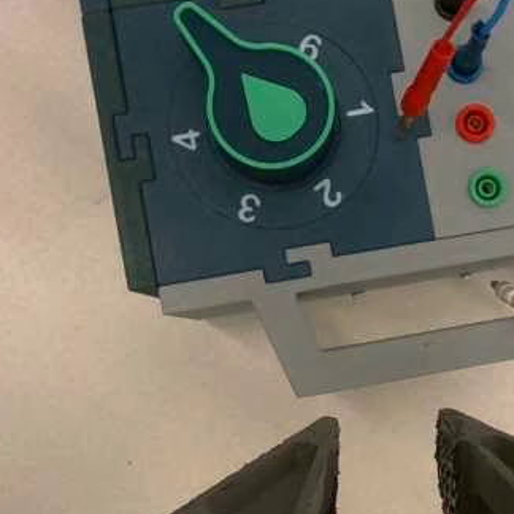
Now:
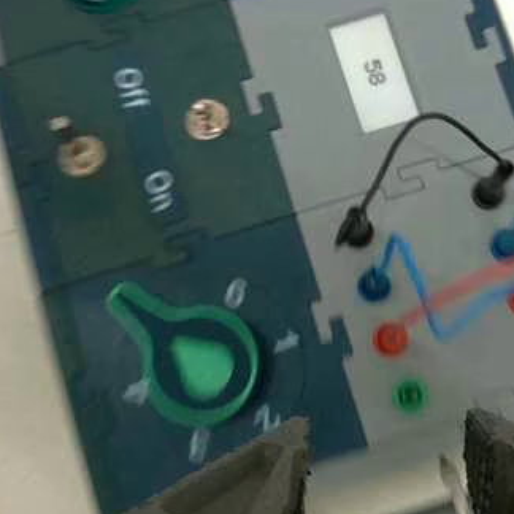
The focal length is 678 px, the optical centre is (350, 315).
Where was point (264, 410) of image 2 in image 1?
[324, 184]
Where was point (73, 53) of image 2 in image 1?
out of view
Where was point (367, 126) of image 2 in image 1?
out of view
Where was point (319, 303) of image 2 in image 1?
[400, 74]
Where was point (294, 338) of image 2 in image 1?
[368, 110]
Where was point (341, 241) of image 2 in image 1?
[436, 8]
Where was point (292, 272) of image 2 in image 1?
[375, 34]
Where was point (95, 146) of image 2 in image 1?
out of view
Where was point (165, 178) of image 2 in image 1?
out of view
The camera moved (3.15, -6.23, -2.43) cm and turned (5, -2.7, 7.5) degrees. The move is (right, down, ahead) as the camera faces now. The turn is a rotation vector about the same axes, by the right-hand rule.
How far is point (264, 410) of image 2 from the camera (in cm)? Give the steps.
In image 1: (324, 184)
Lens distortion: small
Without the rotation = (324, 184) rotated by (-5, 2.7, -7.5) degrees = (343, 247)
Shift in y = 247 − 410 = -163 px
Pixels from centre = 247 − 315 = -68 px
Depth = (focal length × move down − pixels from centre × move ahead) / shift = (678 × (-6.23) − (-68) × (-2.43)) / (-163) = (-4223.94 − 165.24) / (-163) = -4389.18 / (-163) = 26.9 cm
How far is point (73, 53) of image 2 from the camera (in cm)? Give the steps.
In image 1: out of view, so can't triangulate
Estimated depth ≈ 28.0 cm
